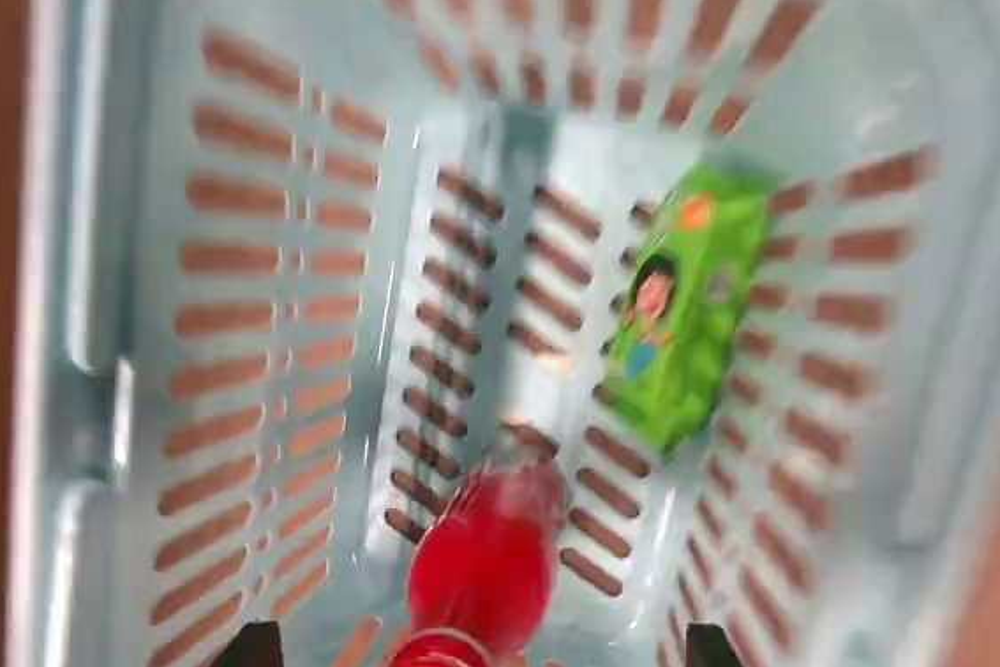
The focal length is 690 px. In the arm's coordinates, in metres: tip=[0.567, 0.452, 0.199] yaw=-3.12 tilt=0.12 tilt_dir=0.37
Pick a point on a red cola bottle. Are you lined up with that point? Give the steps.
Red cola bottle: pixel (480, 572)
Where the gripper would land: (527, 521)
Error right in the image ≈ -0.011 m
Error up in the image ≈ -0.006 m
Image right, in the arm's axes = (cos(yaw), sin(yaw)) = (cos(-3.12), sin(-3.12)) = (-1.000, -0.022)
Image up, in the arm's axes = (-sin(yaw), cos(yaw)) = (0.022, -1.000)
Move = error right × image right + error up × image up = -0.011 × (-1.000, -0.022) + (-0.006) × (0.022, -1.000) = (0.011, 0.006) m
New position = tip + move = (0.567, 0.452) + (0.011, 0.006) = (0.578, 0.458) m
Distance to move = √(0.011² + 0.006²) = 0.013 m
Lined up (within 0.02 m)? 0.013 < 0.02, so yes
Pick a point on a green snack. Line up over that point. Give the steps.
Green snack: pixel (683, 309)
Where the gripper would land: (527, 521)
Error right in the image ≈ 0.055 m
Error up in the image ≈ 0.067 m
Image right, in the arm's axes = (cos(yaw), sin(yaw)) = (cos(-3.12), sin(-3.12)) = (-1.000, -0.022)
Image up, in the arm's axes = (-sin(yaw), cos(yaw)) = (0.022, -1.000)
Move = error right × image right + error up × image up = 0.055 × (-1.000, -0.022) + 0.067 × (0.022, -1.000) = (-0.054, -0.068) m
New position = tip + move = (0.567, 0.452) + (-0.054, -0.068) = (0.513, 0.384) m
Distance to move = √((-0.054)² + (-0.068)²) = 0.087 m
Already lined up (within 0.02 m)? 0.087 ≥ 0.02, so no
